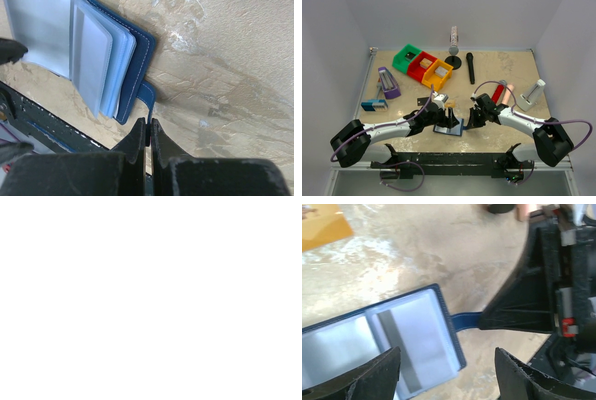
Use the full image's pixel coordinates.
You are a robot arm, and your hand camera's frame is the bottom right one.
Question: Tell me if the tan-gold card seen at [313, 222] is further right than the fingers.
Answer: nope

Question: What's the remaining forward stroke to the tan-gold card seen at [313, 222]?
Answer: Roughly 9.0 cm ahead of the tips.

